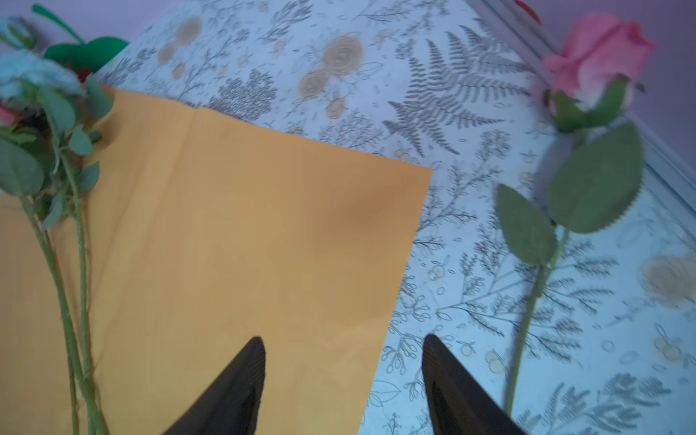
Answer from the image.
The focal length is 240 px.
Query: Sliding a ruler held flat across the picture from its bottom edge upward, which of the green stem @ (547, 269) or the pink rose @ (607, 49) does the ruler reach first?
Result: the green stem
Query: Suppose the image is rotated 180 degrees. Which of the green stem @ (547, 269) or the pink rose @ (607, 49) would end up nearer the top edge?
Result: the green stem
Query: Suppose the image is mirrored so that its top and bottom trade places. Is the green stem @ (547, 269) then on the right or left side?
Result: right
